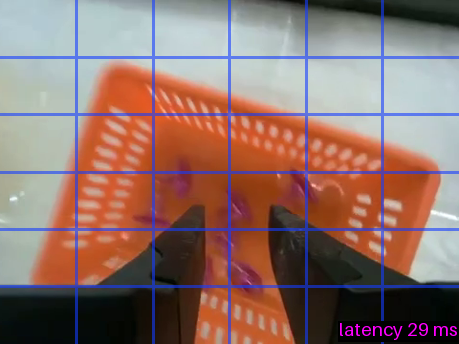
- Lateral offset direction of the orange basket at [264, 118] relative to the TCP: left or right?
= right
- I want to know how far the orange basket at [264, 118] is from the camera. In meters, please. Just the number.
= 0.138
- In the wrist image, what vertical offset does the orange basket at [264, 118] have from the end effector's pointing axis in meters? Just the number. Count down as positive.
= -0.029
